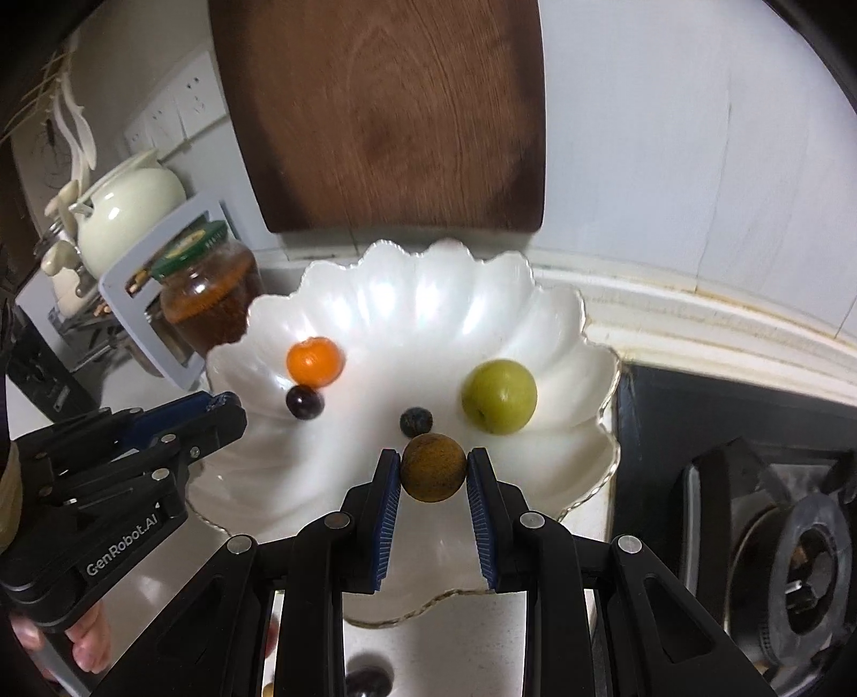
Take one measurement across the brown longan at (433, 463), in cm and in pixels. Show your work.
True size ≈ 2.6 cm
Edges: (430, 502), (436, 433)
Size in pixels = √((436 - 430)² + (502 - 433)²) = 69 px
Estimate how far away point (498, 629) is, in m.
0.14
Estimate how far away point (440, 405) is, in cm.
23.9
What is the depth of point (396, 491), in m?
0.11
